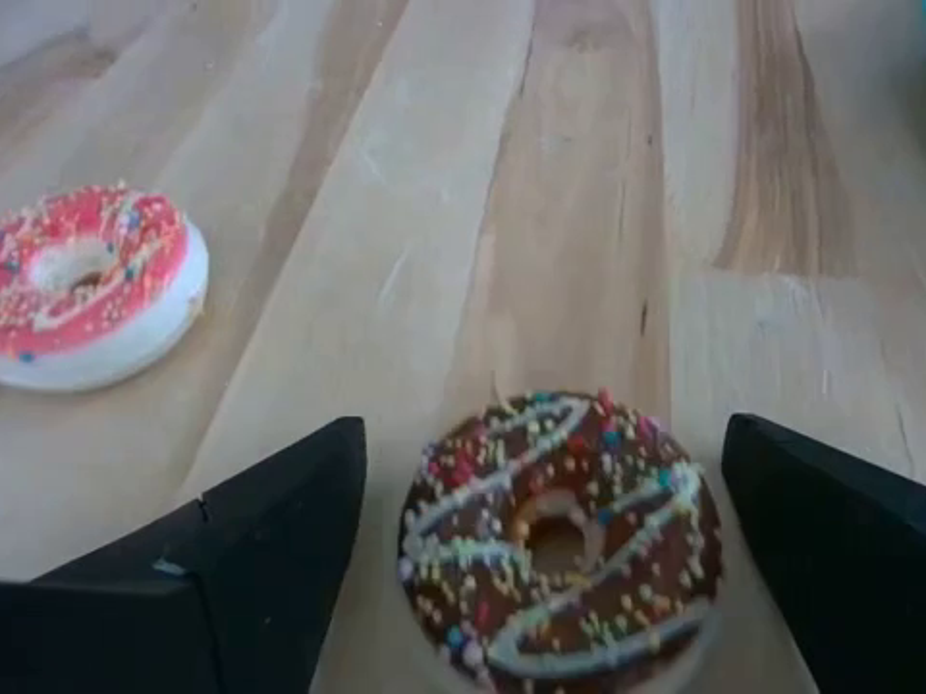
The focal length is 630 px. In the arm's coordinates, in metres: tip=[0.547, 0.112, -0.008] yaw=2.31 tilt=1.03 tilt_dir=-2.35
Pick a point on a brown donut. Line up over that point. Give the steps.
Brown donut: pixel (560, 536)
Going straight down, the gripper lands at: (562, 450)
Gap right in the image ≈ -0.001 m
Gap up in the image ≈ -0.016 m
Image right, in the arm's axes = (cos(yaw), sin(yaw)) = (cos(2.31), sin(2.31)) = (-0.674, 0.739)
Image up, in the arm's axes = (-sin(yaw), cos(yaw)) = (-0.739, -0.674)
Move = gap right × image right + gap up × image up = -0.001 × (-0.674, 0.739) + (-0.016) × (-0.739, -0.674) = (0.012, 0.010) m
Target = tip + move = (0.547, 0.112) + (0.012, 0.010) = (0.559, 0.122) m
Distance to move = √(0.012² + 0.010²) = 0.016 m
Already lined up (within 0.02 m)? 0.016 < 0.02, so yes
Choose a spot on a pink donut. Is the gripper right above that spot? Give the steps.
Pink donut: pixel (72, 286)
Going straight down, the gripper lands at: (562, 450)
Gap right in the image ≈ -0.100 m
Gap up in the image ≈ 0.039 m
Image right, in the arm's axes = (cos(yaw), sin(yaw)) = (cos(2.31), sin(2.31)) = (-0.674, 0.739)
Image up, in the arm's axes = (-sin(yaw), cos(yaw)) = (-0.739, -0.674)
Move = gap right × image right + gap up × image up = -0.100 × (-0.674, 0.739) + 0.039 × (-0.739, -0.674) = (0.039, -0.100) m
Target = tip + move = (0.547, 0.112) + (0.039, -0.100) = (0.586, 0.012) m
Distance to move = √(0.039² + (-0.100)²) = 0.107 m
Lined up (within 0.02 m)? 0.107 ≥ 0.02, so no
